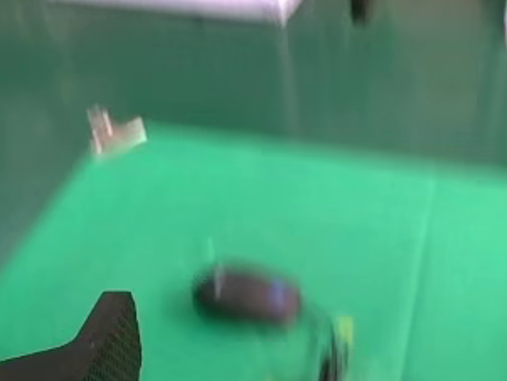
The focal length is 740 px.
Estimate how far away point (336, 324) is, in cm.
68.2
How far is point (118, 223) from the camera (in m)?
0.778
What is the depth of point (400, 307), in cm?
69.5
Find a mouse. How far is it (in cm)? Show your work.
Position in the image: (248, 295)
Edges: (193, 284), (302, 306)
Size in pixels = √((302 - 193)² + (306 - 284)²) = 111 px
Actual size ≈ 10.3 cm
Depth = focal length · actual size / size in pixels = 740 · 10.3 / 111 = 68.7 cm
